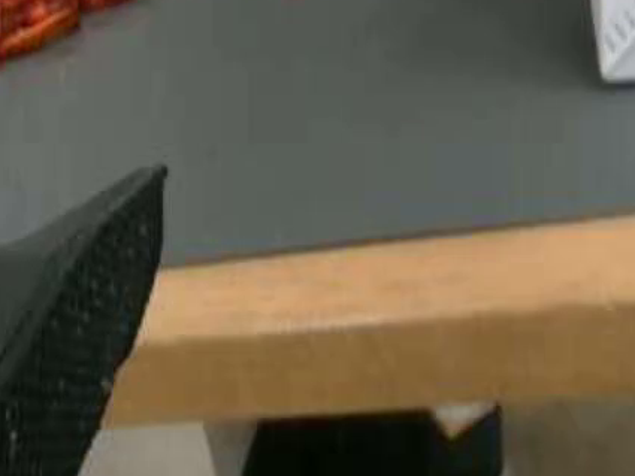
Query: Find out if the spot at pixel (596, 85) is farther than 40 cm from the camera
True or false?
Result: False
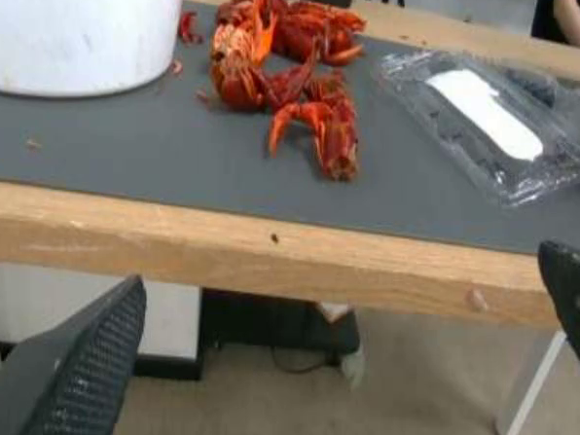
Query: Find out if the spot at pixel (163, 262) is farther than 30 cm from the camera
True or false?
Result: False
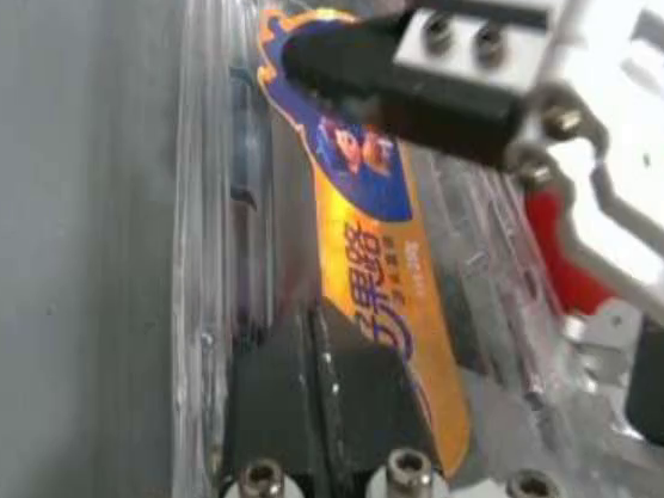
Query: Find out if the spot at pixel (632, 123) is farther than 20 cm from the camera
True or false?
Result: False
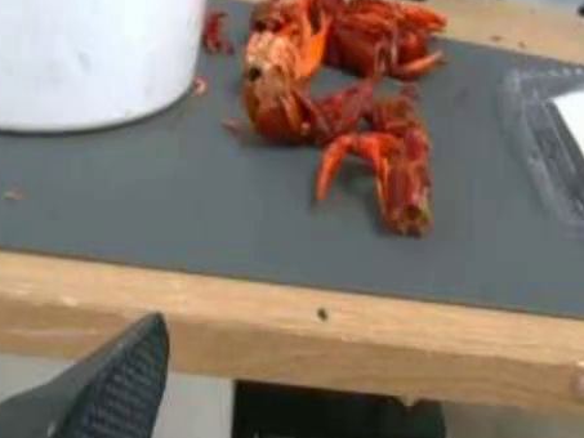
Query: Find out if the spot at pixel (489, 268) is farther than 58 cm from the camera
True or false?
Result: False
